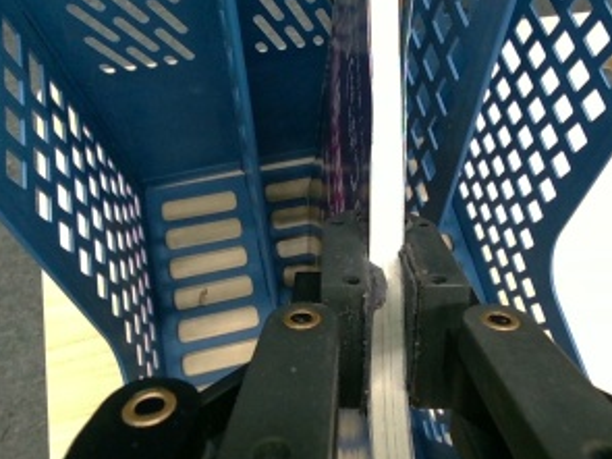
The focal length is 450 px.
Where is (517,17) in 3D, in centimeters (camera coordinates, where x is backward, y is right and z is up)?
(-24.8, 12.1, 12.1)

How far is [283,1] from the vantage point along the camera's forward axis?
0.754 ft

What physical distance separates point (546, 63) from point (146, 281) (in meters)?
0.286

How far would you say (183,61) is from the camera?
0.834 ft

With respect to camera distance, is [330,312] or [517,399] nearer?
[517,399]

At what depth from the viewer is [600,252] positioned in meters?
0.369

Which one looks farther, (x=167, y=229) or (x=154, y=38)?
(x=167, y=229)

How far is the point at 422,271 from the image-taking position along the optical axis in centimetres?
8.5

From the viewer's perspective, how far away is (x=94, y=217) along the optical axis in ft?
0.797

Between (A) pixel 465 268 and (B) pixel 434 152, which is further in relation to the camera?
(A) pixel 465 268

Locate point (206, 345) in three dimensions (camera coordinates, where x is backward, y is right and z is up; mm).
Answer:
(-335, -72, -85)

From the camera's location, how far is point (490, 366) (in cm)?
6.2

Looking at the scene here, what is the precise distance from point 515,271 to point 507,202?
4.8 centimetres

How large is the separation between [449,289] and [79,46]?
22.6cm

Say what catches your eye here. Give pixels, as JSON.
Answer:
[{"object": "thin white page block", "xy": [382, 187]}]

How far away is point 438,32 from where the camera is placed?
0.180 meters

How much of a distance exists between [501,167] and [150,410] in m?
0.318

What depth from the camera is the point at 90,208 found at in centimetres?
23.4
